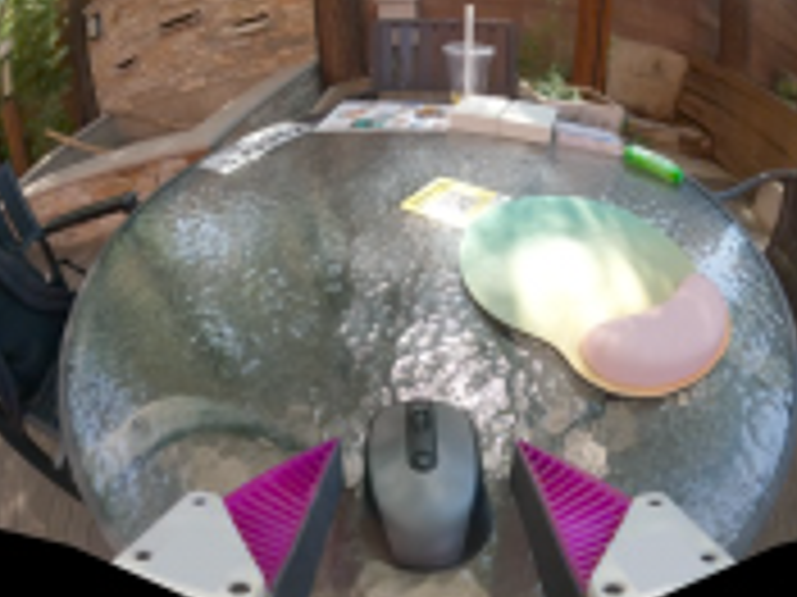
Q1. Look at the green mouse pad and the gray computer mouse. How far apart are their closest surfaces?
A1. 8.3 centimetres

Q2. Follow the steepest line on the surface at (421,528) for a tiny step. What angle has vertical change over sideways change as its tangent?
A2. 30 deg

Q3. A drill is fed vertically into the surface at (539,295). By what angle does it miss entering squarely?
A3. 1 deg

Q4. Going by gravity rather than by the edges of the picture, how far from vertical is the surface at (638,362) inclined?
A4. 64 deg

